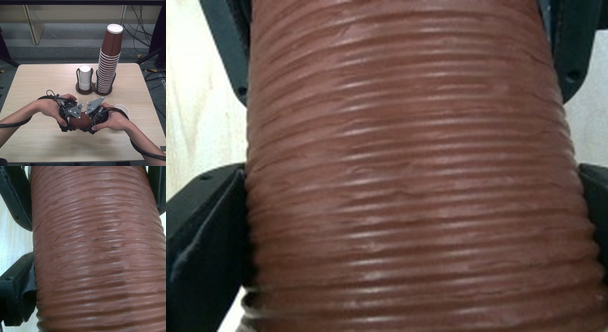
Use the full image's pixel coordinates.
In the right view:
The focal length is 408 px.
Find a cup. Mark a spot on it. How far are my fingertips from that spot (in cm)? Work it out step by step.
Where the fingertips would meet: at (412, 183), depth ≈ 11.4 cm
Cup: at (407, 72), depth ≈ 6.7 cm
Ahead = object depth − fingertip depth = 6.7 − 11.4 = -4.7 cm
Right of the fingertips ≈ -0.5 cm
Down from the fingertips ≈ -2.1 cm
Distance = √(ahead² + right² + down²) = √((-4.7)² + (-0.5)² + (-2.1)²) = 5.2 cm
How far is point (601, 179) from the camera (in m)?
0.08
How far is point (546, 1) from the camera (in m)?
0.08
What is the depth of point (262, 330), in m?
0.07
